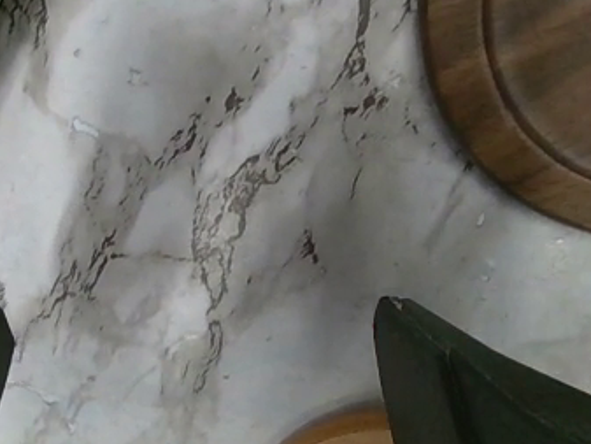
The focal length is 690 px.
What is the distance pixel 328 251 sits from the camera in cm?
15.3

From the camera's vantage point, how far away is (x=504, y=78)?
0.429 ft

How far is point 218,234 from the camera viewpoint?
155 mm

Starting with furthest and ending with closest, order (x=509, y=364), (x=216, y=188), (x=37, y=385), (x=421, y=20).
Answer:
1. (x=37, y=385)
2. (x=216, y=188)
3. (x=421, y=20)
4. (x=509, y=364)

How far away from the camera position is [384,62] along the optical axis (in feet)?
0.455

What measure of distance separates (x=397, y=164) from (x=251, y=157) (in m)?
0.031

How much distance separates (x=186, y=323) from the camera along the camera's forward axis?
0.538 feet

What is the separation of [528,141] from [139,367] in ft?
0.341

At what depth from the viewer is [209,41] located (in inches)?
5.58

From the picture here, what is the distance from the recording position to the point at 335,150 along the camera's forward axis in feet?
0.478

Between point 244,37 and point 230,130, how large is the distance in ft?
0.064

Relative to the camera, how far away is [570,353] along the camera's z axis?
0.154 meters

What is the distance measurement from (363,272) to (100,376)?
73mm

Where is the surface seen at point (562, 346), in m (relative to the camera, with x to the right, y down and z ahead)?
(0.057, 0.027, 0.153)

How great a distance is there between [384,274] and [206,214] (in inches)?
1.64

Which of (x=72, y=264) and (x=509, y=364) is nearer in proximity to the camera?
(x=509, y=364)

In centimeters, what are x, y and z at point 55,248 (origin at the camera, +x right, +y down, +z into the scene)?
(-5.8, 0.6, 16.2)

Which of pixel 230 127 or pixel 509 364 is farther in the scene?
pixel 230 127

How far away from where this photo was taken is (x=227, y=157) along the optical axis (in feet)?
0.490

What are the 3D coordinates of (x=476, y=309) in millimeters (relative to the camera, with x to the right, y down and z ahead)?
(39, 19, 153)

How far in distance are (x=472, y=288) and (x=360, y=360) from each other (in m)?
0.030

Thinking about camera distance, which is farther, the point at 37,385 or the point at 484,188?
the point at 37,385

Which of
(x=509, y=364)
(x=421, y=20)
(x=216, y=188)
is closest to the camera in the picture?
(x=509, y=364)
